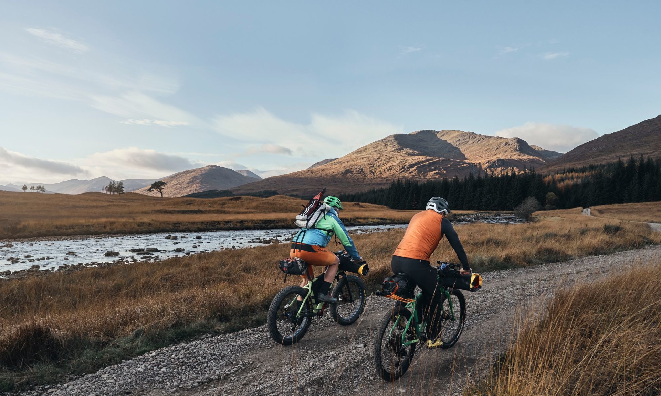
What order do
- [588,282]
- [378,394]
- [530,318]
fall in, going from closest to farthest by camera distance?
1. [378,394]
2. [530,318]
3. [588,282]

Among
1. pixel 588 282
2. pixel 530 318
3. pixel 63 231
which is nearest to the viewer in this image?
pixel 530 318

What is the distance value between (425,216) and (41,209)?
75.6m

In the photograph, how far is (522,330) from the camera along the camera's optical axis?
4.65 m

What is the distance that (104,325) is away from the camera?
20.2ft

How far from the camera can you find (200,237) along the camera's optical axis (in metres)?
35.0

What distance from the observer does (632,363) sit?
3697 mm

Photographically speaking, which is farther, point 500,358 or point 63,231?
point 63,231

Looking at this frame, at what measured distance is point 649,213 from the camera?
160 ft

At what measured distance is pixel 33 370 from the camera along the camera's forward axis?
4.65 m

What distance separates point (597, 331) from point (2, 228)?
49353 millimetres

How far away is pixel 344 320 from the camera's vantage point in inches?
261

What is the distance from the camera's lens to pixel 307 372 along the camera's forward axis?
466cm

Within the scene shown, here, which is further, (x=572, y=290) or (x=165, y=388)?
(x=572, y=290)

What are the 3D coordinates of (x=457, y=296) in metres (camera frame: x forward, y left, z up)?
(5.48, -2.24, -1.74)

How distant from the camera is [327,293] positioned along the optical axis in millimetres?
6188

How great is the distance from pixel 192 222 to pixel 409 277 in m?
49.7

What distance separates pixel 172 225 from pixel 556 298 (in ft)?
154

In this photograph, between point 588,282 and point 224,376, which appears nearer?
point 224,376

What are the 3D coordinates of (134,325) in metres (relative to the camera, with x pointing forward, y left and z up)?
(6.25, 3.94, -2.56)

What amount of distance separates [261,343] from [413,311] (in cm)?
293

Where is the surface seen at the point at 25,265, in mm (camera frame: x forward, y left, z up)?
(18125, 17736, -3916)

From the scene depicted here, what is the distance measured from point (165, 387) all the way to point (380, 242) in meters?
15.8
